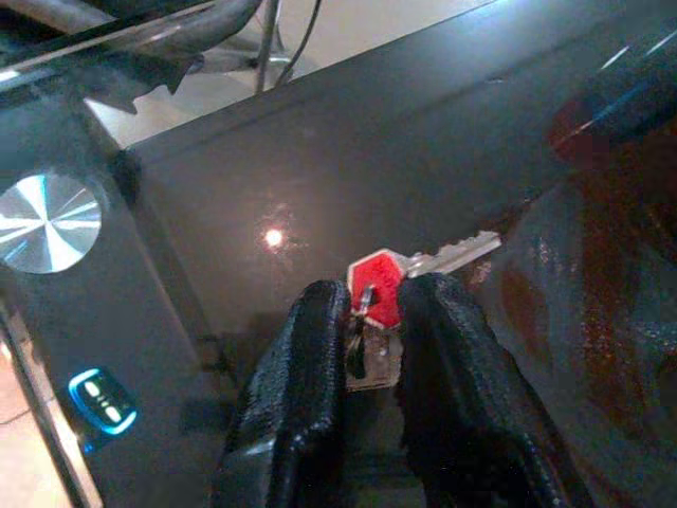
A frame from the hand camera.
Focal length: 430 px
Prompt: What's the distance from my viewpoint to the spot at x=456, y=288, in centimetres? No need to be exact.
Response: 9 centimetres.

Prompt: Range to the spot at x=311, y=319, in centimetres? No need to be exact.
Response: 8 centimetres.

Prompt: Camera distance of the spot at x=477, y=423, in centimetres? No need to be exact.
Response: 6 centimetres.

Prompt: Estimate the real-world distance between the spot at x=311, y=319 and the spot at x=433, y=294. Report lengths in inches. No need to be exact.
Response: 1 inch.

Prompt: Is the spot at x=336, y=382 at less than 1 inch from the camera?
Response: No.

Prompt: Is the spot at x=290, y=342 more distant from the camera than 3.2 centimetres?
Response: Yes.

